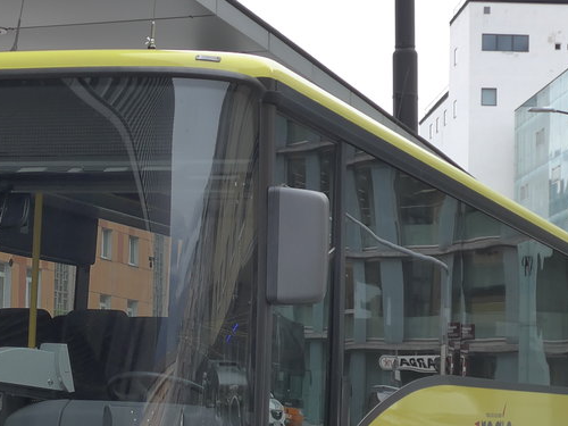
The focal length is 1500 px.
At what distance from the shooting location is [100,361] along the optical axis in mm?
5800

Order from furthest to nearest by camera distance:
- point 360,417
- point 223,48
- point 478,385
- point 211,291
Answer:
point 223,48
point 478,385
point 360,417
point 211,291

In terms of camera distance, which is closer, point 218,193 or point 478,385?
point 218,193

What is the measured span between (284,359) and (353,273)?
3.37 feet

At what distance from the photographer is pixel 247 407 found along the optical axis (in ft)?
18.9

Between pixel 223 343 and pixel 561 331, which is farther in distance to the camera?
pixel 561 331

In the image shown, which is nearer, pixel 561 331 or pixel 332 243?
pixel 332 243

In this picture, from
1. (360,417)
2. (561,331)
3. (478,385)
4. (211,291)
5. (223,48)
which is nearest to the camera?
(211,291)

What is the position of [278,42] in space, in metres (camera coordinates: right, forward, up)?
(-0.06, 14.60, 1.63)

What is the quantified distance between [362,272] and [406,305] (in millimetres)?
653

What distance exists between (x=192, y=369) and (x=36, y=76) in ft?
4.45

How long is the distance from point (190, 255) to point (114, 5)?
26.0 feet

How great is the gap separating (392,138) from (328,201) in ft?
3.76

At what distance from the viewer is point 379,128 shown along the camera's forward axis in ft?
24.8

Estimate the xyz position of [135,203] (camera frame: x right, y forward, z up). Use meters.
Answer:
(-0.58, 5.88, 0.04)

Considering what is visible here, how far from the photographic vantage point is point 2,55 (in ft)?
20.3

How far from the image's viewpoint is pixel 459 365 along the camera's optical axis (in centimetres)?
869

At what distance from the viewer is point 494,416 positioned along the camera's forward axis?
947 centimetres

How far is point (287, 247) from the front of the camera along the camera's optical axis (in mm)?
5763

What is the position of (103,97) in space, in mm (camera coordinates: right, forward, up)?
(-714, 5963, 460)

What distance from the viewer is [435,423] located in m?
8.17

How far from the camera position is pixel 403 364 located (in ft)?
25.1

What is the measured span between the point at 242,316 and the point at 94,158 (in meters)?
0.87
